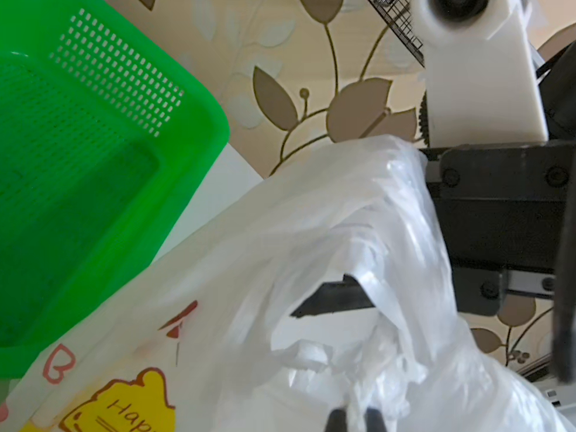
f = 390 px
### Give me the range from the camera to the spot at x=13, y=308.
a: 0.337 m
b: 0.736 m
a: 0.337 m

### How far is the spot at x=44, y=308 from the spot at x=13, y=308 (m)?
0.019 m

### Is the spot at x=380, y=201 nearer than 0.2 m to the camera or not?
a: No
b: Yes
b: Yes

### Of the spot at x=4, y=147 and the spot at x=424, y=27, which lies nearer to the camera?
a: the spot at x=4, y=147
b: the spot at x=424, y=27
b: the spot at x=424, y=27

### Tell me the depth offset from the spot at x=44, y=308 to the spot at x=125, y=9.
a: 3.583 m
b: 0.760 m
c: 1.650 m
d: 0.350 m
d: 0.350 m

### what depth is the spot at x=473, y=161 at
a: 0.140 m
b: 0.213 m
a: 0.140 m

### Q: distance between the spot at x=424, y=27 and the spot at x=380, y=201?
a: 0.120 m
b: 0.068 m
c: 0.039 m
b: 0.068 m

